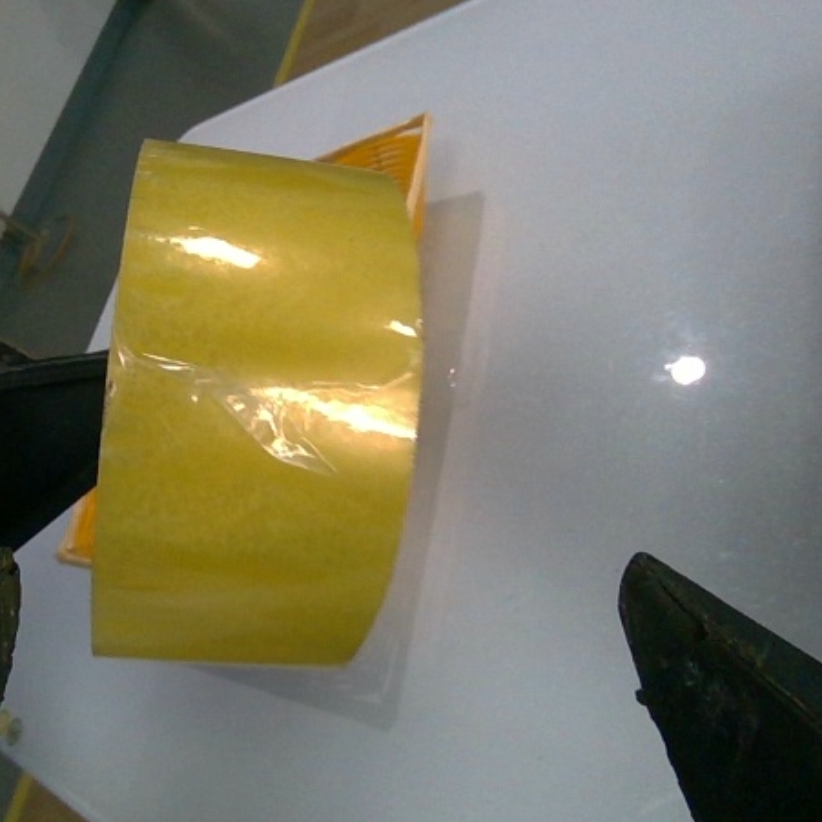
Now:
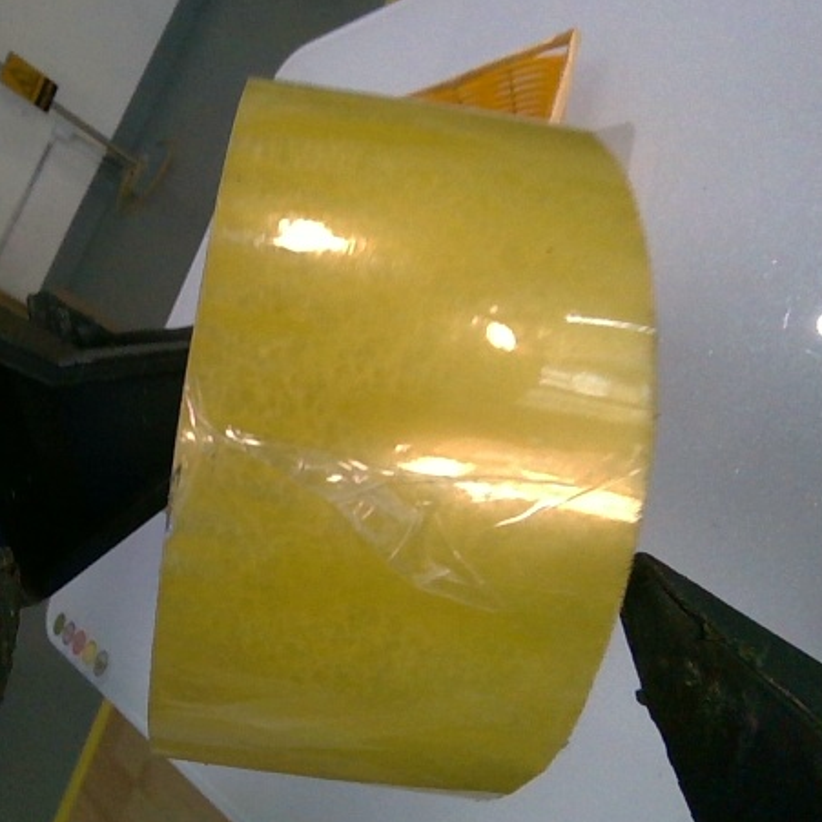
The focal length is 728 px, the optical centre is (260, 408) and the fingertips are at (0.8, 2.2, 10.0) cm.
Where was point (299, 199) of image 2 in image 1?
[184, 212]
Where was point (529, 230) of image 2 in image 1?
[337, 229]
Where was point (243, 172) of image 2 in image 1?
[144, 194]
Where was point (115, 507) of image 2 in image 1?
[46, 491]
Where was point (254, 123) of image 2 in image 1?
[151, 163]
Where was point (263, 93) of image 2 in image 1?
[157, 147]
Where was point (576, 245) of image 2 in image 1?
[369, 238]
